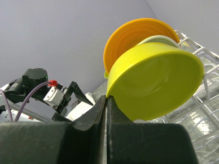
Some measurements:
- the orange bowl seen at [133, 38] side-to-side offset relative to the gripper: Right: 39 millimeters.
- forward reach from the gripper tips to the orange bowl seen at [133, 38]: 112 millimeters.
